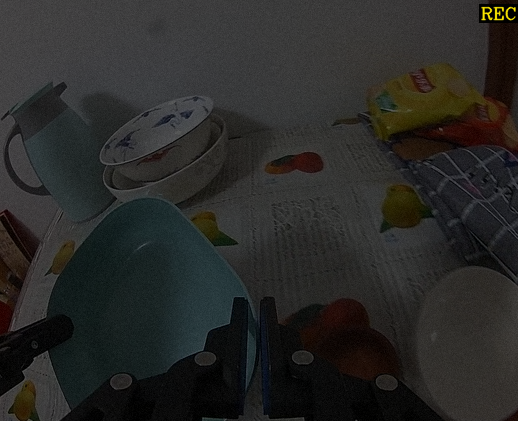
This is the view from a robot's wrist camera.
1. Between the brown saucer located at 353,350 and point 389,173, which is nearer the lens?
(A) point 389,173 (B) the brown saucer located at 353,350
(B) the brown saucer located at 353,350
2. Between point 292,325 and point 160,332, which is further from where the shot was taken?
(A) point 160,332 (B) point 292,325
(B) point 292,325
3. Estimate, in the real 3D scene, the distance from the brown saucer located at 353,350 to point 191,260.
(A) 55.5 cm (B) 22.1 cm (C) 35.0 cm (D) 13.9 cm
(D) 13.9 cm
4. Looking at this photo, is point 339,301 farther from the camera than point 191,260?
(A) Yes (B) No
(A) Yes
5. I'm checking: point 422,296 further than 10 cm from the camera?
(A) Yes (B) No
(A) Yes
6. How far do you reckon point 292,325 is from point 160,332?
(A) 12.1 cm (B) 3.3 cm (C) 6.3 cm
(A) 12.1 cm
